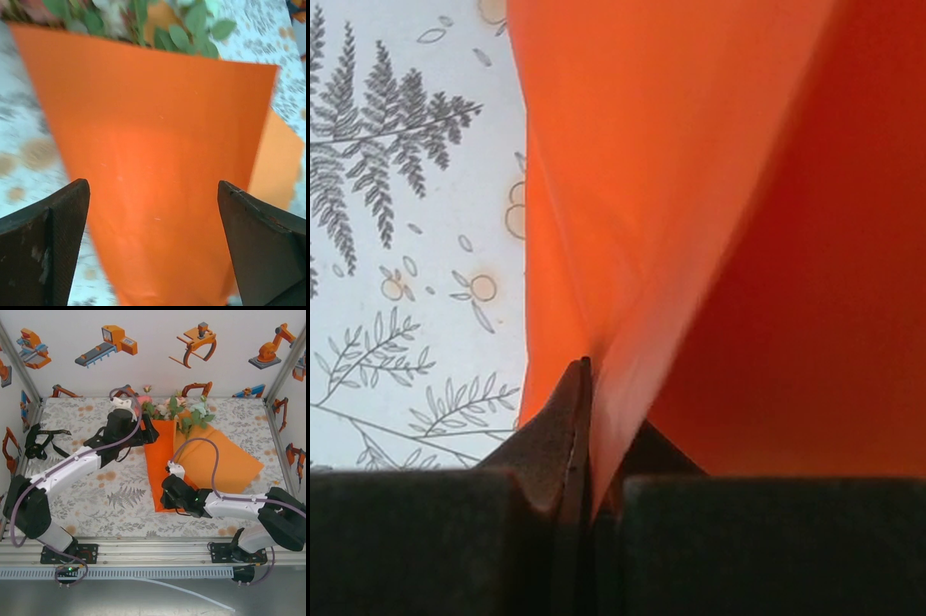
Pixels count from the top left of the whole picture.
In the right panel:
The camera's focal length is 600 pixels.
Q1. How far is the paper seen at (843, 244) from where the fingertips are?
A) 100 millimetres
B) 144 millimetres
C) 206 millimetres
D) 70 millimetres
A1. D) 70 millimetres

